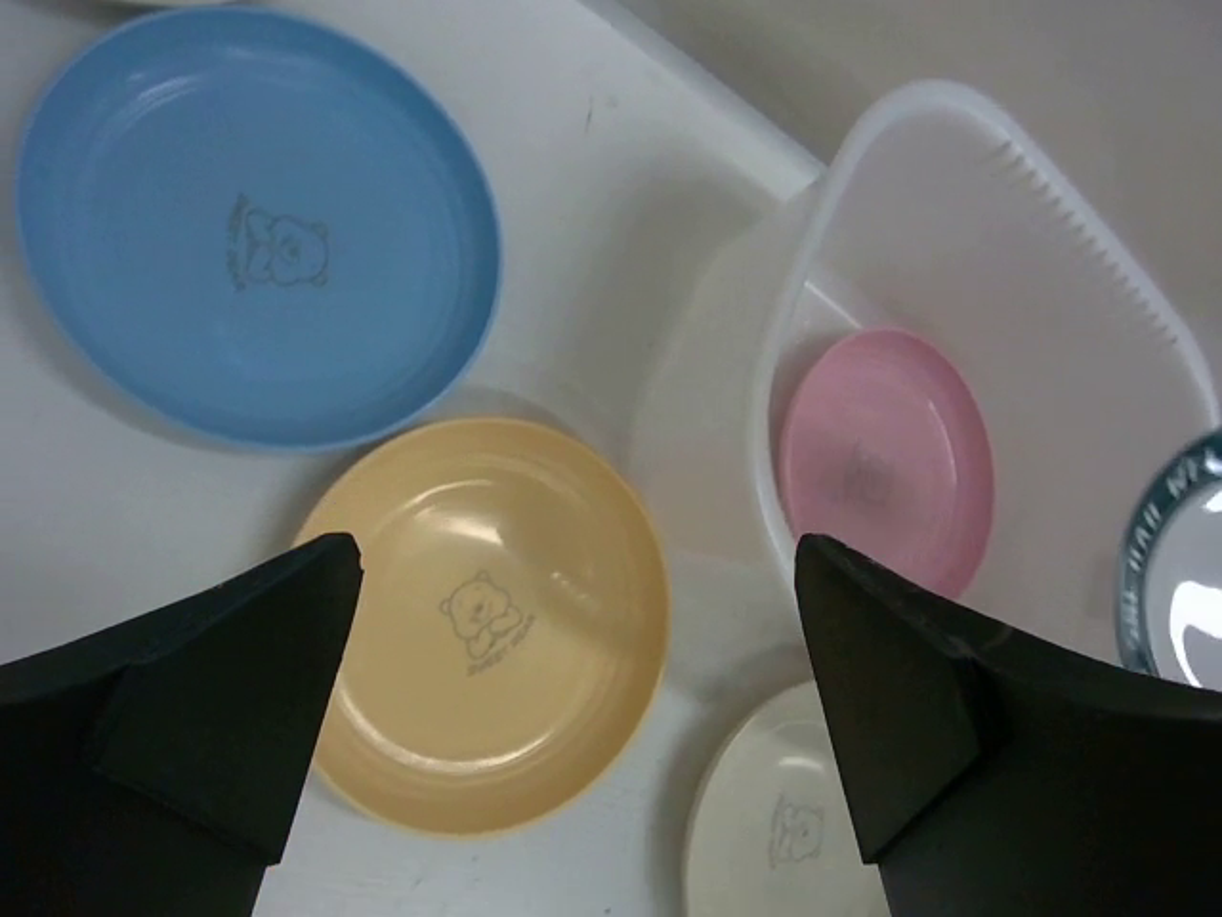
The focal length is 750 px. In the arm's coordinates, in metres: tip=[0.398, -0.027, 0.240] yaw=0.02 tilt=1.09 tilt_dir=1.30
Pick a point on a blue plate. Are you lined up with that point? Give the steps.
Blue plate: at (258, 220)
Where the gripper would land if it went straight down: (374, 558)
Error right in the picture ≈ -0.058 m
Error up in the picture ≈ 0.153 m
Picture right, in the arm's axes = (cos(yaw), sin(yaw)) = (cos(0.02), sin(0.02)) = (1.000, 0.020)
Picture up, in the arm's axes = (-sin(yaw), cos(yaw)) = (-0.020, 1.000)
Move = error right × picture right + error up × picture up = -0.058 × (1.000, 0.020) + 0.153 × (-0.020, 1.000) = (-0.061, 0.152) m
Goal = tip + move = (0.398, -0.027) + (-0.061, 0.152) = (0.337, 0.125) m
Distance to move = √((-0.061)² + 0.152²) = 0.164 m
Lined up (within 0.02 m)? 0.164 ≥ 0.02, so no
